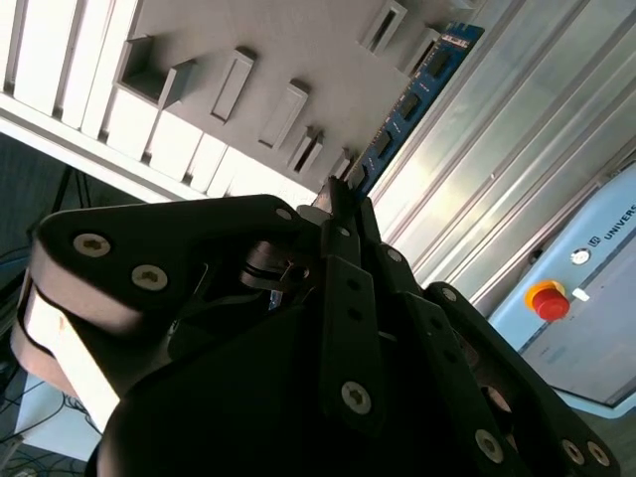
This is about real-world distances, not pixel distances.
How far is the point at (354, 80) away from the point at (403, 79)?
Answer:
3.9 centimetres.
What's the range from the camera to the point at (148, 188)?
Answer:
36.7 centimetres.
Estimate the camera's range to the point at (601, 372).
Answer:
43.3 centimetres.
How far from the camera would you say the point at (367, 95) is?
Answer:
31.3 centimetres.
Could you tell me how far apart the point at (601, 372) and the point at (367, 95) really are?
Answer:
40.0 centimetres.
